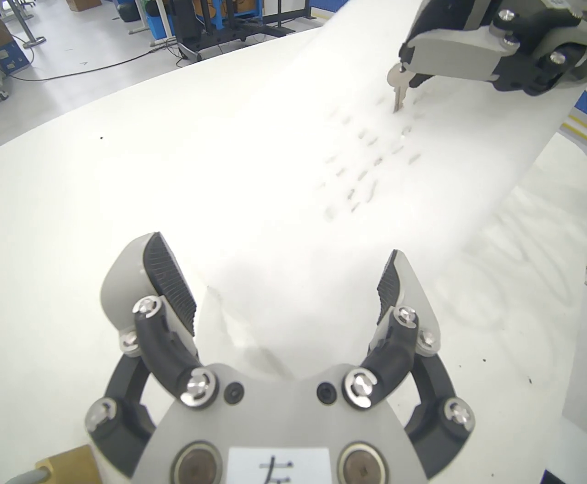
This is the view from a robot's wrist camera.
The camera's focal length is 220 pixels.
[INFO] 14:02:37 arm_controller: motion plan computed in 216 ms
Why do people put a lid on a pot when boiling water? A lid traps heat and steam, so the water boils faster.
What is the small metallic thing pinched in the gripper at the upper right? It looks like a key.
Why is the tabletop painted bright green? It isn't green; it's white.
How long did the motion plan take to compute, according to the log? 216 ms
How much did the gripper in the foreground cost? Can't tell from the photo.
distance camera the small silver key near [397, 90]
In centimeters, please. 14.0 centimeters
